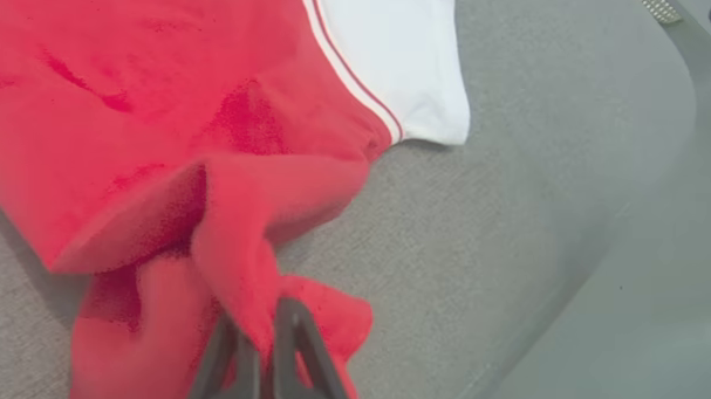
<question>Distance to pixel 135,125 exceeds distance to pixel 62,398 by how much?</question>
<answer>~3.1cm</answer>
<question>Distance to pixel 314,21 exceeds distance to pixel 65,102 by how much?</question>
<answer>~9.1cm</answer>
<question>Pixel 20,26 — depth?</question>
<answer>~22.6cm</answer>
